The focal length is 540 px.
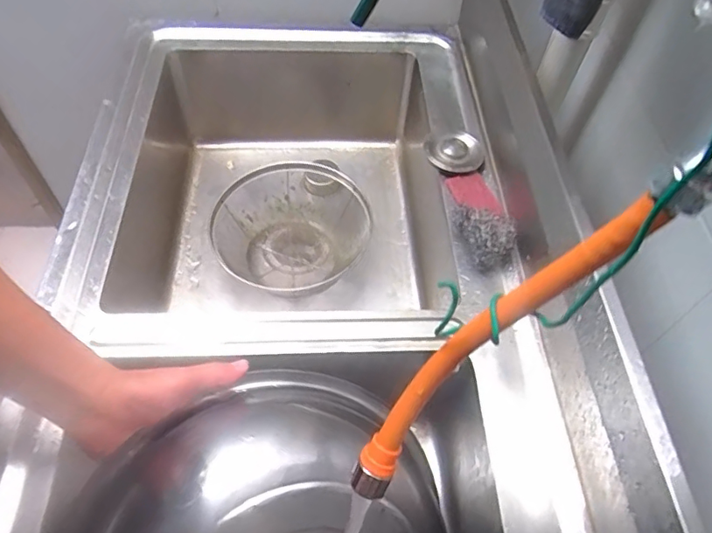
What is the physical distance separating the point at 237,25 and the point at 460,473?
2.541 ft

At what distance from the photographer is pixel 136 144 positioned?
74.2 centimetres

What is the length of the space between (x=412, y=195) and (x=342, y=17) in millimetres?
333

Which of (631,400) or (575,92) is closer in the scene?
(631,400)

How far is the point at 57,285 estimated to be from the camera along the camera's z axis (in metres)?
0.61

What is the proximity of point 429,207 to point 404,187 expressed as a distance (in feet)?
0.23

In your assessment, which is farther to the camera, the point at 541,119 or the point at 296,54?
the point at 296,54

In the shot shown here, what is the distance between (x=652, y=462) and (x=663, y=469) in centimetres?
1.1

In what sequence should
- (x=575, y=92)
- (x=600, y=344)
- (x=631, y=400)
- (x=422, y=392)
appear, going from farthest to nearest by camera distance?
1. (x=575, y=92)
2. (x=600, y=344)
3. (x=631, y=400)
4. (x=422, y=392)

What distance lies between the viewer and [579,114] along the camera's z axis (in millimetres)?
816

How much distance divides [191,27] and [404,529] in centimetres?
80.9

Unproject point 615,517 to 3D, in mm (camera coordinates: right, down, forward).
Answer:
(214, 207, 443)

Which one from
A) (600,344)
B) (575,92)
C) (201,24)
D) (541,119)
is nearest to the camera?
(600,344)

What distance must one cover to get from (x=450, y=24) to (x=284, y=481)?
31.42 inches

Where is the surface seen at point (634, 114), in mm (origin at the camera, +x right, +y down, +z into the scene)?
(363, -199, 702)

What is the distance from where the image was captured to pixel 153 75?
80.8 centimetres

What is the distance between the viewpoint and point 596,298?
1.636ft

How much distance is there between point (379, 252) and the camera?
0.91 m

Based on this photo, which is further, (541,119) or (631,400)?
(541,119)

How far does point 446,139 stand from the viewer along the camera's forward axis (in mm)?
761

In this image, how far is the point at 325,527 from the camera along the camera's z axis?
438 millimetres

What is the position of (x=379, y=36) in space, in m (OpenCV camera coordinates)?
(0.039, -0.385, 0.898)

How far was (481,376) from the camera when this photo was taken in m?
0.59
